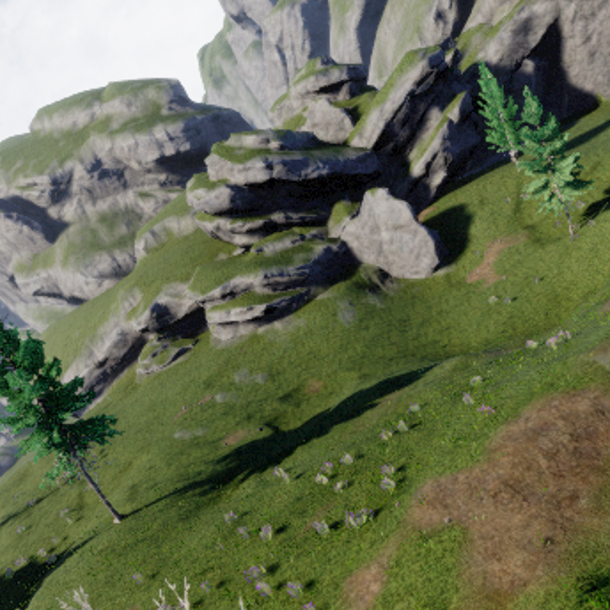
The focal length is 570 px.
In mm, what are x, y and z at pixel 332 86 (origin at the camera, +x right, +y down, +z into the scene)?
(2730, -23553, 64404)

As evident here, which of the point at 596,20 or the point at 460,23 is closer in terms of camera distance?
the point at 596,20

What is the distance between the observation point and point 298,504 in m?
24.4

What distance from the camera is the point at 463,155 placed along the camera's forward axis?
59.5 m

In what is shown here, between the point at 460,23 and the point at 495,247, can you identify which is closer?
the point at 495,247

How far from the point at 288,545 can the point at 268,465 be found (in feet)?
36.5

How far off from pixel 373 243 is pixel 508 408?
33935 mm

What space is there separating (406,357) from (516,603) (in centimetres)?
2747

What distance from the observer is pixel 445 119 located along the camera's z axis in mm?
57085

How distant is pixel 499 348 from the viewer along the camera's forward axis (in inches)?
1381

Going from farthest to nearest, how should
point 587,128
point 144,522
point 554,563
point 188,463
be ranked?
1. point 587,128
2. point 188,463
3. point 144,522
4. point 554,563

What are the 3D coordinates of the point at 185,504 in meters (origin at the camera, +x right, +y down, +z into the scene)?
(-6.71, 11.13, 30.31)

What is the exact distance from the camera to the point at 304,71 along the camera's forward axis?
67.5m

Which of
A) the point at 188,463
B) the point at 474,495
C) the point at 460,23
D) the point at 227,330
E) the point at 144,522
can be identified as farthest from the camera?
the point at 460,23

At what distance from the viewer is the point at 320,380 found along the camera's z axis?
41814 mm

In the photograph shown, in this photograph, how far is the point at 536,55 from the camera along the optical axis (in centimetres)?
6337

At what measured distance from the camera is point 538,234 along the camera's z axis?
156 ft

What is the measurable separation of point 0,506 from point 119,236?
3981cm

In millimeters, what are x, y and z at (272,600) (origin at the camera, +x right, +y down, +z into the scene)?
(-1183, 10336, 18945)

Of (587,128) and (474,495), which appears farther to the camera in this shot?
(587,128)

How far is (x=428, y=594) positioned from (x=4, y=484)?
43.9m

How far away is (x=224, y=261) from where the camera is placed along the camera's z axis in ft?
184

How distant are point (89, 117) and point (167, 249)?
28.7m
